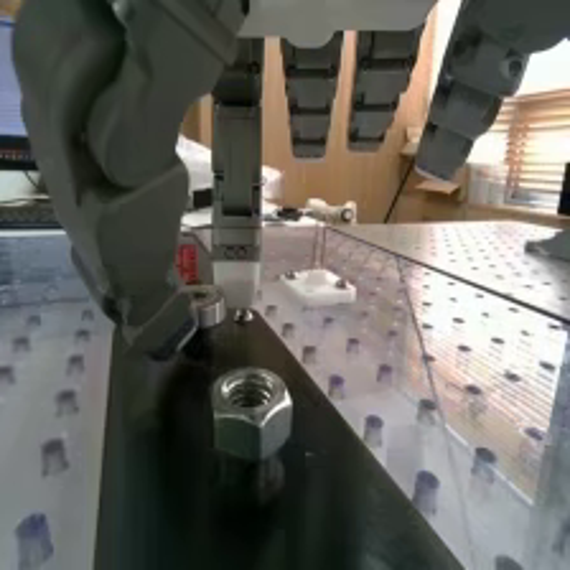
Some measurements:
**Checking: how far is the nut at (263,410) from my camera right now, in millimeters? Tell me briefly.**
The nut at (263,410) appears at a camera distance of 77 mm.

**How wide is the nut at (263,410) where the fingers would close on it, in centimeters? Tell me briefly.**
For the nut at (263,410), the width is 1.7 cm.

